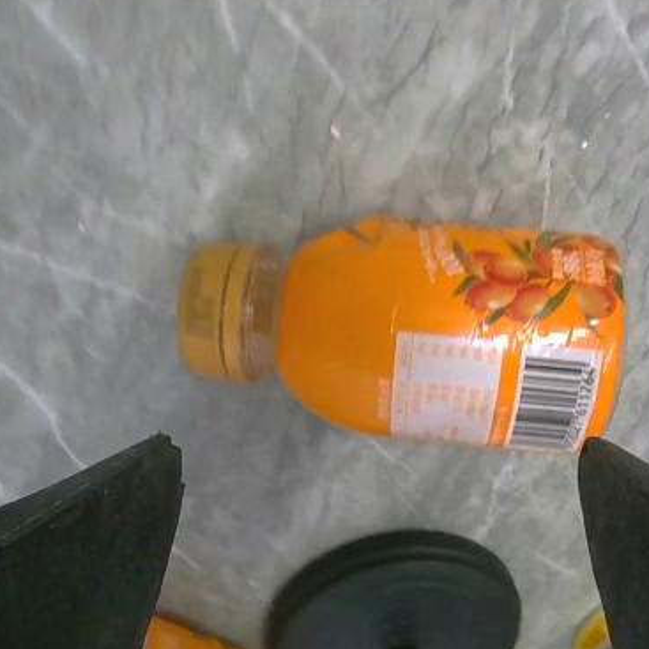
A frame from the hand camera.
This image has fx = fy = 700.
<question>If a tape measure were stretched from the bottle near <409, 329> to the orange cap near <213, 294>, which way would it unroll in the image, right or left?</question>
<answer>Left</answer>
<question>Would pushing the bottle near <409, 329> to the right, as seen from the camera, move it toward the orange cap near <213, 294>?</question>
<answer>No</answer>
